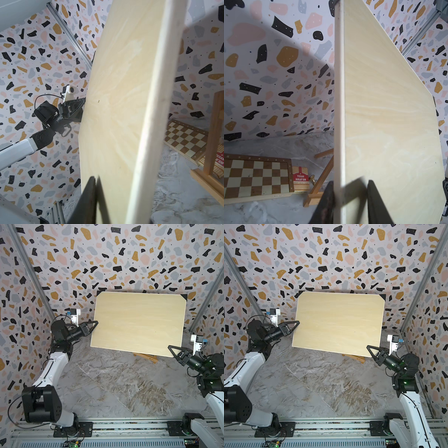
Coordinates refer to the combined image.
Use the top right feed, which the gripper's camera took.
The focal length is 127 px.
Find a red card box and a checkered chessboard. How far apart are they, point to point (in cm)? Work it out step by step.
Red card box: at (301, 179), depth ≈ 46.8 cm
Checkered chessboard: at (239, 178), depth ≈ 33.6 cm
Difference across the image ≈ 12.6 cm
Depth difference = 46.8 - 33.6 = 13.2 cm
Distance = sqrt(difference across the image^2 + depth difference^2) = sqrt(12.6^2 + 13.2^2) = 18.2 cm
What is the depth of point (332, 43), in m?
0.426
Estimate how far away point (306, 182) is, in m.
0.474
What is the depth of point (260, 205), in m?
0.351
